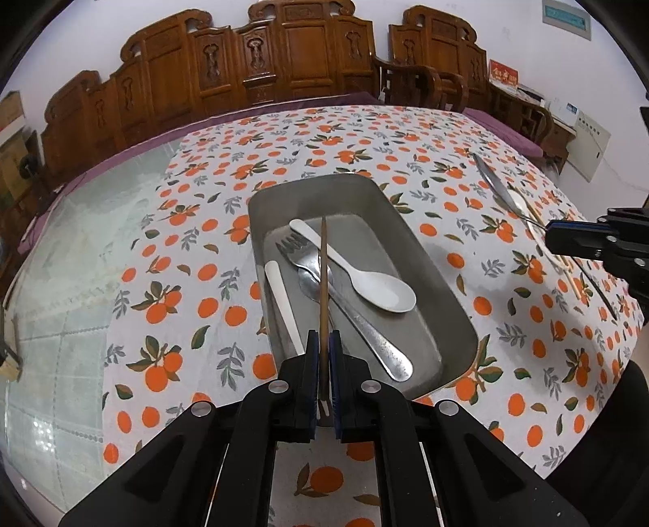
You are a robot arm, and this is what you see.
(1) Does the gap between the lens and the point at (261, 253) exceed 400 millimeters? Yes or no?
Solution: No
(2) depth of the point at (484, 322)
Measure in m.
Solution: 0.194
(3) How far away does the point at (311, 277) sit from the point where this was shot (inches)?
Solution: 8.8
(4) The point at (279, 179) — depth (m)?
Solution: 0.329
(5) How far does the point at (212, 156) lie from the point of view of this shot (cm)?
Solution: 40.0
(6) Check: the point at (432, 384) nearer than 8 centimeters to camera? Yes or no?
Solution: No
